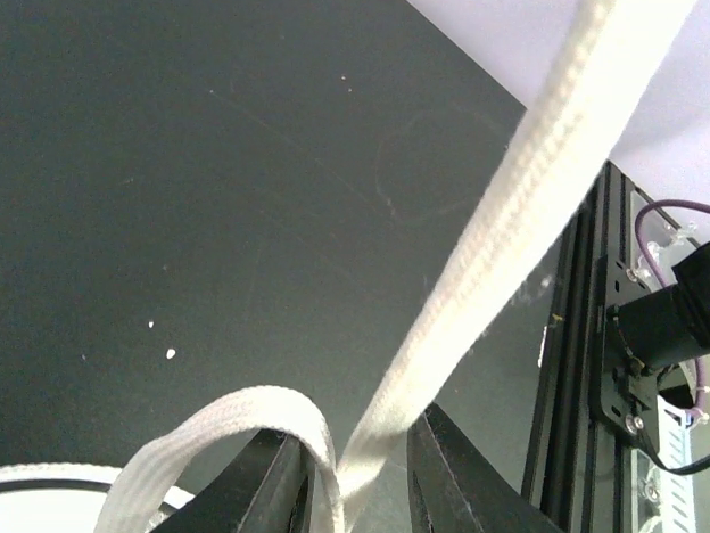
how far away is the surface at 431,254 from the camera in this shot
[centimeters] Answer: ~34.5 cm
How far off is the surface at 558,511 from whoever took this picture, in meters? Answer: ~0.290 m
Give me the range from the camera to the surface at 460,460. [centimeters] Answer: ~6.5 cm
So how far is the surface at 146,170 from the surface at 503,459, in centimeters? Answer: ~28.4 cm
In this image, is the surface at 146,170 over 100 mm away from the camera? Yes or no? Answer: yes
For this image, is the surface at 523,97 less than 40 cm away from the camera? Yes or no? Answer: no
